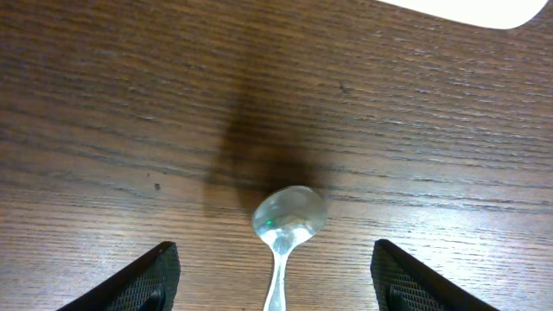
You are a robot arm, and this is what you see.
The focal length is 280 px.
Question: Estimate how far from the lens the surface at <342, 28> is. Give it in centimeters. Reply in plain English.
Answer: The distance between the lens and the surface at <342, 28> is 9.4cm.

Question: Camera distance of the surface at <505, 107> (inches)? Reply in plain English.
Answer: Measured from the camera, the surface at <505, 107> is 4.2in away.

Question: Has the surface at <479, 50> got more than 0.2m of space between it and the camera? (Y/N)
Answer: N

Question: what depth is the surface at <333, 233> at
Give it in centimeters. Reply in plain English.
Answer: The surface at <333, 233> appears at a camera distance of 11.8cm.

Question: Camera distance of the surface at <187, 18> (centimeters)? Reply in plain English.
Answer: The range from the camera to the surface at <187, 18> is 9.0cm.

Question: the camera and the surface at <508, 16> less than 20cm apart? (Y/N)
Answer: Y

